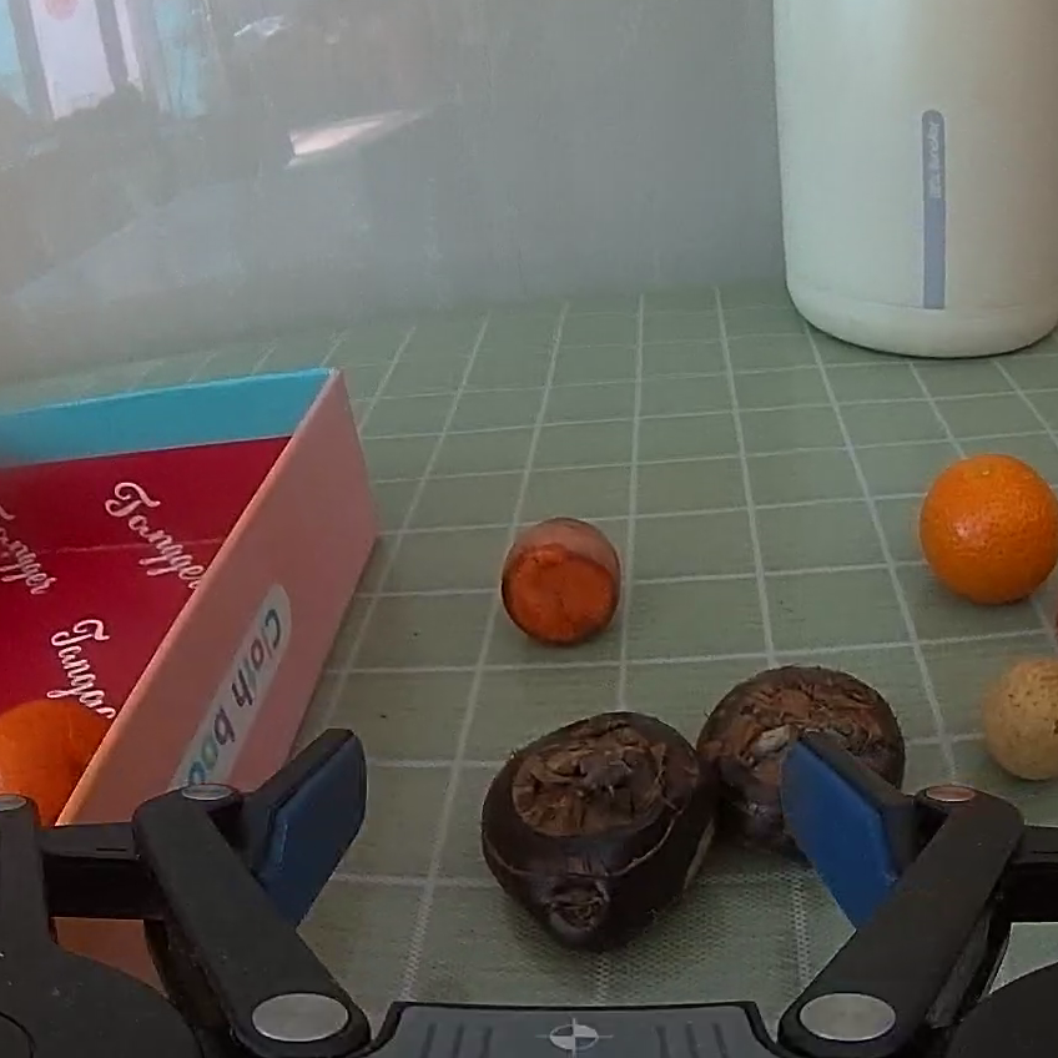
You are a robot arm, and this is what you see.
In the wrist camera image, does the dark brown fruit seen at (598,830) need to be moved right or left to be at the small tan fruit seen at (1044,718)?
right
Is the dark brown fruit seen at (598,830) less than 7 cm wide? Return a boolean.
true
